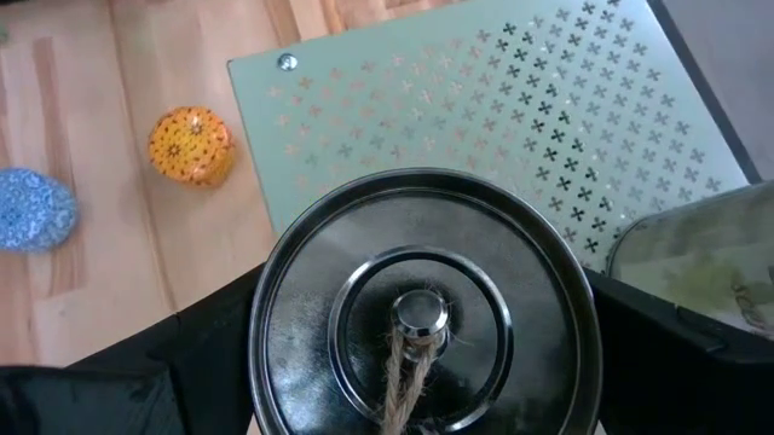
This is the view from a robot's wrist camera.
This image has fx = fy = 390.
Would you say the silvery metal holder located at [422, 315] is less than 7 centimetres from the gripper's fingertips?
yes
